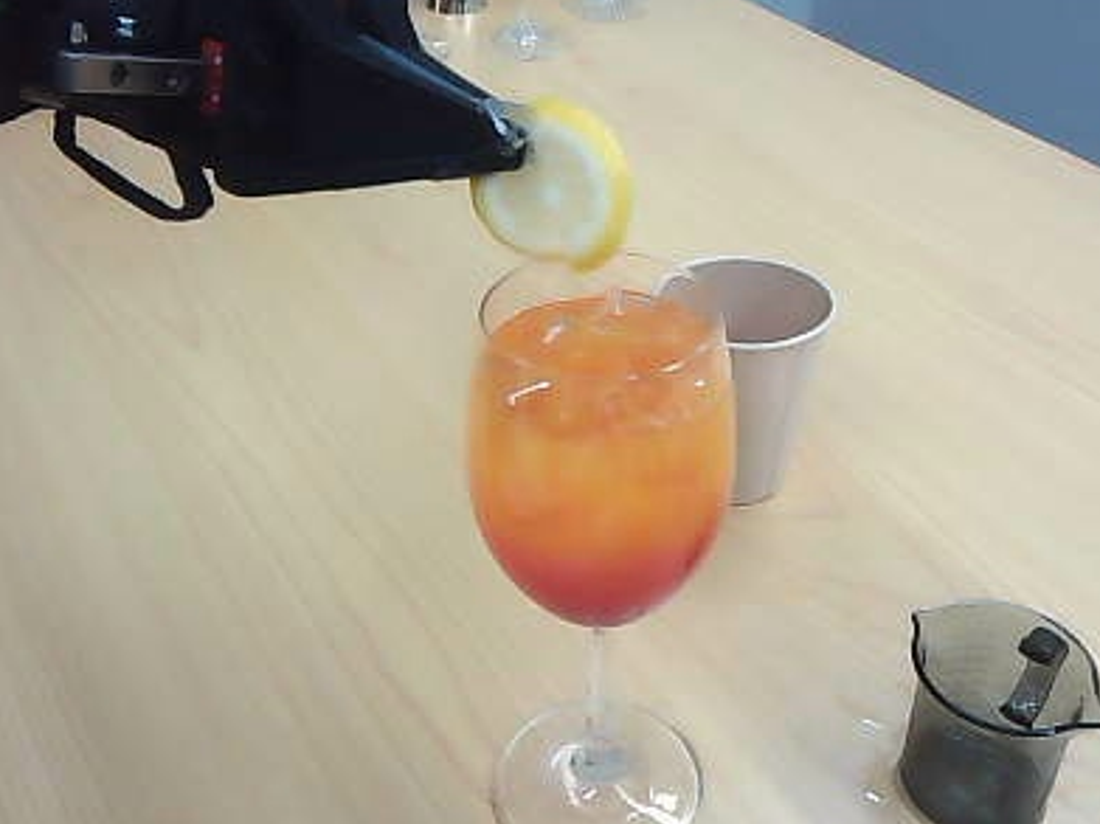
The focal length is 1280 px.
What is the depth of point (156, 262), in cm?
76.1
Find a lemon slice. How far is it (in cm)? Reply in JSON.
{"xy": [564, 206], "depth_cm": 34.8}
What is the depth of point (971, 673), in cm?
42.5
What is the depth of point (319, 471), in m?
0.602
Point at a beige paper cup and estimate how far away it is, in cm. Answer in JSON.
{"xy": [775, 305], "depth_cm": 57.2}
